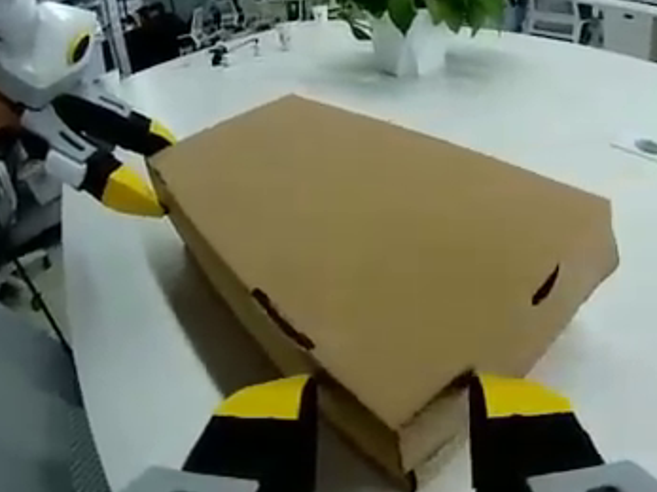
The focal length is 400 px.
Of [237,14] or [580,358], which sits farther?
[237,14]

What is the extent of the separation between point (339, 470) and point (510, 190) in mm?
162

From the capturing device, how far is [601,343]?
0.197 meters

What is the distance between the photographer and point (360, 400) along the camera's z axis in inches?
4.27

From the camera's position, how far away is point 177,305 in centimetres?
29.8

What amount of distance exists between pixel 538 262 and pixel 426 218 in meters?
0.051

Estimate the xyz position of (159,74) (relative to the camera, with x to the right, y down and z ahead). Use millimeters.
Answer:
(-602, -565, 1200)

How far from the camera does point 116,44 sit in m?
1.707

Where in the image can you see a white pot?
(408, 42)

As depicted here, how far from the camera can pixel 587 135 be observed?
0.403 metres

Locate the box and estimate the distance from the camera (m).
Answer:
[389,241], 0.159 m

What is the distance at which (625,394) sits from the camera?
6.52 inches

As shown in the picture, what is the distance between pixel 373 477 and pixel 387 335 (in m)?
0.101

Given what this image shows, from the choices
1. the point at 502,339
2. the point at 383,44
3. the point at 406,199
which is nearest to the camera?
the point at 502,339

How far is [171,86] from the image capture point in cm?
99.2

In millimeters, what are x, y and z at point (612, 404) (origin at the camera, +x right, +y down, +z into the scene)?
(149, 93, 165)

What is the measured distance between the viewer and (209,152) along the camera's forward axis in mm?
270

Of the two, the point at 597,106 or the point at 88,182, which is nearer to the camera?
the point at 88,182

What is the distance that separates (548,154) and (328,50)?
786 mm
